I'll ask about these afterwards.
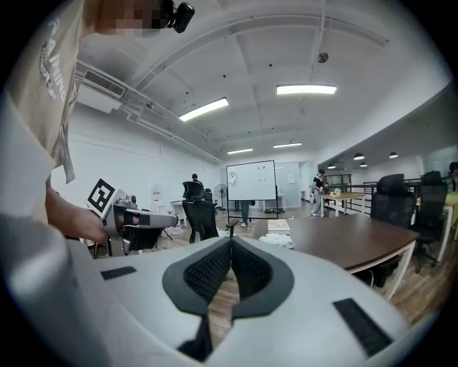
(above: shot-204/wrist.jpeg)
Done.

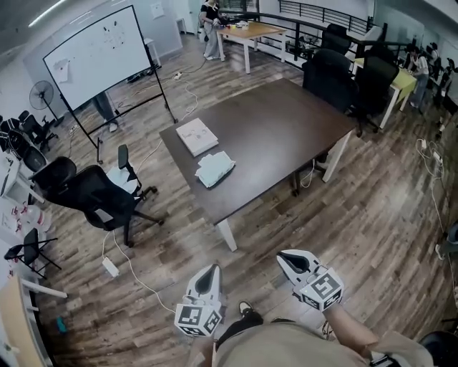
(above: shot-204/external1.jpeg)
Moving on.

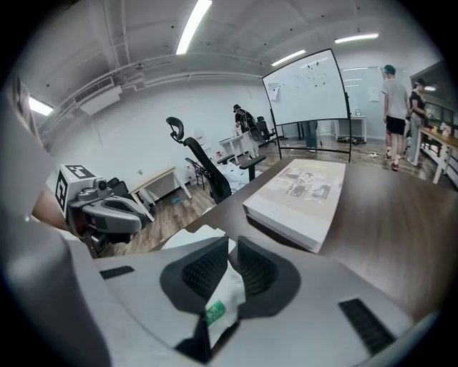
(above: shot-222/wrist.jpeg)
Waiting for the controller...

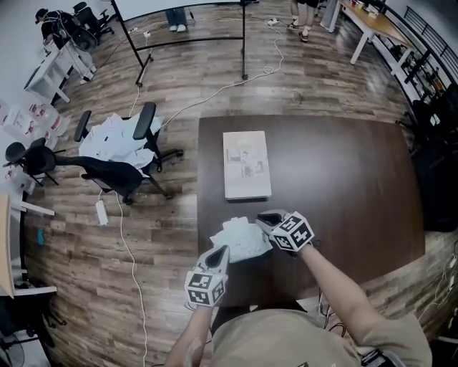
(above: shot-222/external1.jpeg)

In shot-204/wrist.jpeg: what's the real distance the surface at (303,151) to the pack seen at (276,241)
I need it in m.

5.79 m

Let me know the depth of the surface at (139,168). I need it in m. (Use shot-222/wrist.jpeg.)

2.17 m

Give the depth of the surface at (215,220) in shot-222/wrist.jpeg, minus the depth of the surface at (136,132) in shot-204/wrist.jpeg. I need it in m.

-1.90 m

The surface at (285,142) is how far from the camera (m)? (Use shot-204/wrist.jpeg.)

5.20 m

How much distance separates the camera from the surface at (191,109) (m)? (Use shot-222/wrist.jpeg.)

2.61 m

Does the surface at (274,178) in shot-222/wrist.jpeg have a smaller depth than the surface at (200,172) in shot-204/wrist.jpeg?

yes

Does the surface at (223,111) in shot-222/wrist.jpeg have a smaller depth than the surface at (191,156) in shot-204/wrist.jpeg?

yes

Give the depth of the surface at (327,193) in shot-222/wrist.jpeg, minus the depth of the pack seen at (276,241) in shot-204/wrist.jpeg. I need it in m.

-0.39 m

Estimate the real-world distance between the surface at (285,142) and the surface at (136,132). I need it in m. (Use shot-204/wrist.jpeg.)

6.25 m

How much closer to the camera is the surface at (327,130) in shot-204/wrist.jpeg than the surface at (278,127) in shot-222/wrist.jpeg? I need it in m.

1.22 m

